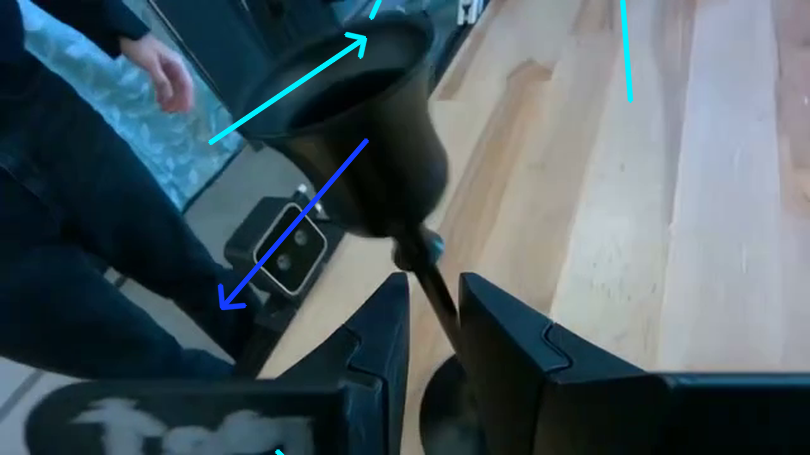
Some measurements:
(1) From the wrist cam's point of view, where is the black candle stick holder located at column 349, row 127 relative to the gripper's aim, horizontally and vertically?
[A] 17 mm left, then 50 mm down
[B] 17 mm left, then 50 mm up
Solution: [B]
